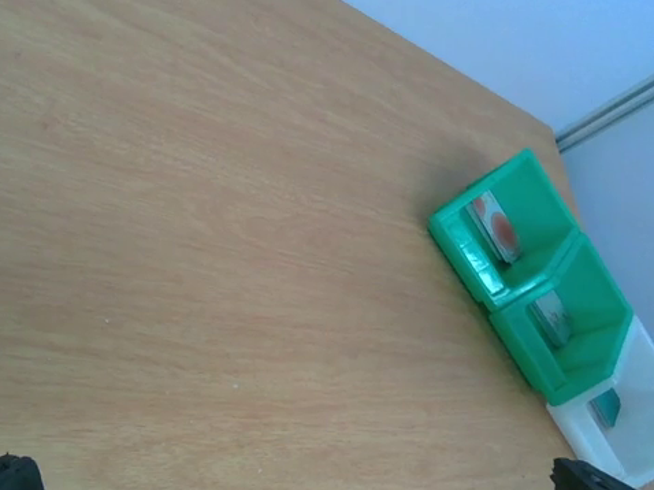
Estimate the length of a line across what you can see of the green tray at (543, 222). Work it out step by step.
Real size ≈ 12.3 cm
Edges: (474, 182), (540, 283)
Size in the image = √((540 - 474)² + (283 - 182)²) = 121 px
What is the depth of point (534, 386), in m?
0.584
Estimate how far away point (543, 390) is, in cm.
56.4
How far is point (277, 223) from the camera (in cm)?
45.8
